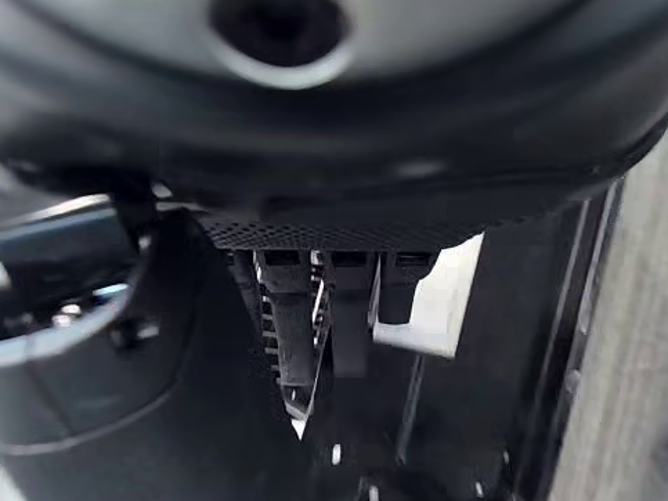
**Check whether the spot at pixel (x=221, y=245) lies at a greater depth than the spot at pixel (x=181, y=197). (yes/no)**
yes

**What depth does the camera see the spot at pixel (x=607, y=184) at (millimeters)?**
Looks like 67 millimeters.

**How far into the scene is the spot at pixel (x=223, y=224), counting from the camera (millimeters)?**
I'd say 78 millimeters.

